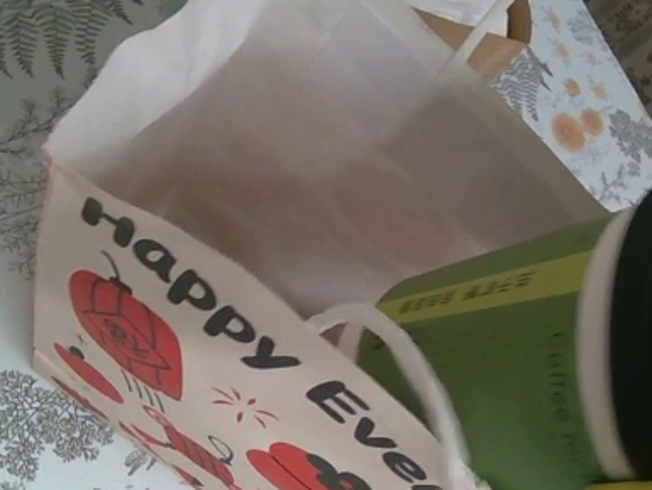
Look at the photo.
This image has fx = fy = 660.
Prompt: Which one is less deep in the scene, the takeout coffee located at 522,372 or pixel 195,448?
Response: takeout coffee located at 522,372

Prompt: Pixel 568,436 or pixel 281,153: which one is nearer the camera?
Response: pixel 568,436

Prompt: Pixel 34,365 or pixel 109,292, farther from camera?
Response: pixel 34,365

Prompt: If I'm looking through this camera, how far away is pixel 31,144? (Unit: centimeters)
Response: 41.9

